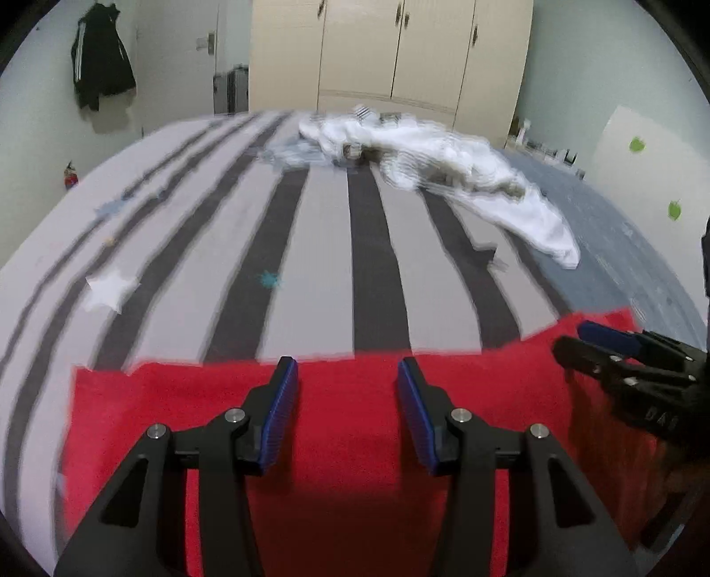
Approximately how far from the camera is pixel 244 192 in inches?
12.29

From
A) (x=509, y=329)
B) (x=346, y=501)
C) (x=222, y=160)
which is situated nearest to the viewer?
(x=346, y=501)

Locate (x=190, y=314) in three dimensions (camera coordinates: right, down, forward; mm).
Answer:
(-117, 20, 175)

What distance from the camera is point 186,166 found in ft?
1.245

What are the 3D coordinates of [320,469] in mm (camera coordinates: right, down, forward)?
(-12, 79, 99)

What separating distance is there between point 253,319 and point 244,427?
116 millimetres

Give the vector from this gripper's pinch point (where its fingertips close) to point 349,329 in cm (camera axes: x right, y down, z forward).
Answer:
(0.1, -0.7, 5.1)

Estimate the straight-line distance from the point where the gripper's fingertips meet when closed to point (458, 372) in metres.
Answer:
0.067

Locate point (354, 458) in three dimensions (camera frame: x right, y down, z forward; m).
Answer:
(0.003, 0.076, 0.103)

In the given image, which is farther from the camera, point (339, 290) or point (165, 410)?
point (339, 290)

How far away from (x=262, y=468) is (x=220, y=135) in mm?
680

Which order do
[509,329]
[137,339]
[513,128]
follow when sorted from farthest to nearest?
[513,128] > [509,329] > [137,339]

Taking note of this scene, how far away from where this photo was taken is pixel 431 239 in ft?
0.885

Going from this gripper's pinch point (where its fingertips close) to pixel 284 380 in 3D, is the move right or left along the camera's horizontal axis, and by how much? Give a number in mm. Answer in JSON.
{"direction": "left", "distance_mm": 25}

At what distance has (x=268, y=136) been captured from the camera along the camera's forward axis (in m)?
0.501

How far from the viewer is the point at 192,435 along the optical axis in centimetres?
6.7

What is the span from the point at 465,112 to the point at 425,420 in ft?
5.332

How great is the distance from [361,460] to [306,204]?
0.267 meters

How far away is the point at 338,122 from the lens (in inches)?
18.23

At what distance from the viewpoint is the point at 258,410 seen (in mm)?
80

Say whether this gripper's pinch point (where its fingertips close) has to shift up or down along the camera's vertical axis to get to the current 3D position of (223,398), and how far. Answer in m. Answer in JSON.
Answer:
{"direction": "down", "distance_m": 0.024}

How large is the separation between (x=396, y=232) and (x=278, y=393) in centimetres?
21.8

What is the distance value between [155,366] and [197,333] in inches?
1.69

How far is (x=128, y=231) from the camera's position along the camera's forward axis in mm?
241

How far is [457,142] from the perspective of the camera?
355 mm

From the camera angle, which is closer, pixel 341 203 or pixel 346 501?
pixel 346 501

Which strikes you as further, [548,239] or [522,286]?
[548,239]
